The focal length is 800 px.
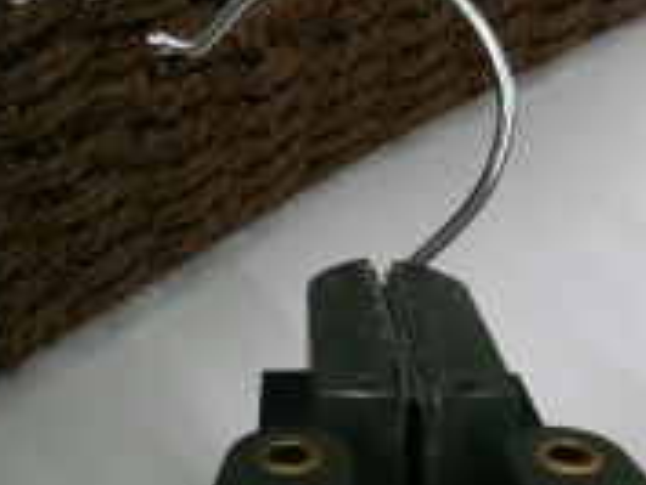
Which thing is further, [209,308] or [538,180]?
[538,180]

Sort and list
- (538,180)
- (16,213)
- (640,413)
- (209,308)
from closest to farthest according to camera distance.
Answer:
1. (16,213)
2. (640,413)
3. (209,308)
4. (538,180)

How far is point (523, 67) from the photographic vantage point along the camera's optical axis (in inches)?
9.79

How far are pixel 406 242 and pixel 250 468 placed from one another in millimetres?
156

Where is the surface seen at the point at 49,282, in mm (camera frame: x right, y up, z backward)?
(-62, -9, -180)

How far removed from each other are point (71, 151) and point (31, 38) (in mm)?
27

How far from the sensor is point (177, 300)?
8.35 inches

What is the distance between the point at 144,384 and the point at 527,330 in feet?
0.320

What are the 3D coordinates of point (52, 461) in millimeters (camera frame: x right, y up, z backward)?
(-64, -52, -185)

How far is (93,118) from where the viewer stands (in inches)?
6.27

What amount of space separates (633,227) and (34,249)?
0.509 feet

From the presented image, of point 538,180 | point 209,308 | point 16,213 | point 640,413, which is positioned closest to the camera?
point 16,213

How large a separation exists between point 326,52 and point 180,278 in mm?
73

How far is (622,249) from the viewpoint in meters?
0.214

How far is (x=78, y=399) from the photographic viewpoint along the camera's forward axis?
19.5 centimetres

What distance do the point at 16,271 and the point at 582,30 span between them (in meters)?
0.182

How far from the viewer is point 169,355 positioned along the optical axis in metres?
0.201

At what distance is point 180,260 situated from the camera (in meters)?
0.205

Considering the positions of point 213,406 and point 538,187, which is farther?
point 538,187

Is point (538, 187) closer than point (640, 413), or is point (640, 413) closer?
point (640, 413)

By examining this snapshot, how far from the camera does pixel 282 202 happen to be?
23.1 centimetres

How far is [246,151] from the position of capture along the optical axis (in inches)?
7.59

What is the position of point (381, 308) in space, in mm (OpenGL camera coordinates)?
(7, -8, -95)
